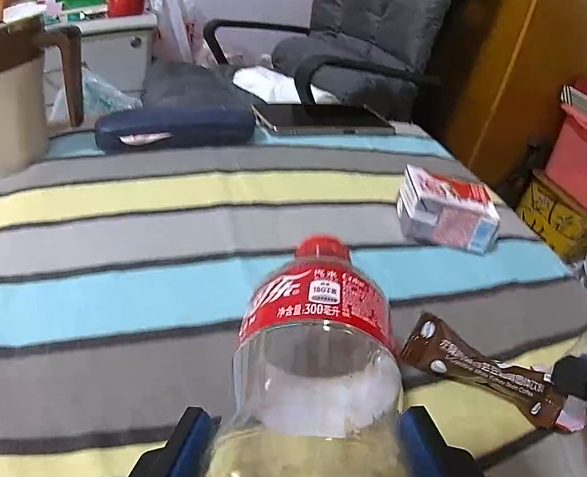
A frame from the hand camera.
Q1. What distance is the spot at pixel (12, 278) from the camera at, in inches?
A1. approx. 7.0 in

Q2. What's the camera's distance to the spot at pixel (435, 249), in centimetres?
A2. approx. 26.6 cm

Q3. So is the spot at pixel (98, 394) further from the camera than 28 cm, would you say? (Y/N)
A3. N

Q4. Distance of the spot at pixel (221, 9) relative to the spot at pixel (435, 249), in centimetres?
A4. approx. 109.8 cm

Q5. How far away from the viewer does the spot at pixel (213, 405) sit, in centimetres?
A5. approx. 14.6 cm

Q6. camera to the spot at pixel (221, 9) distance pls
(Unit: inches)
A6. approx. 40.4 in

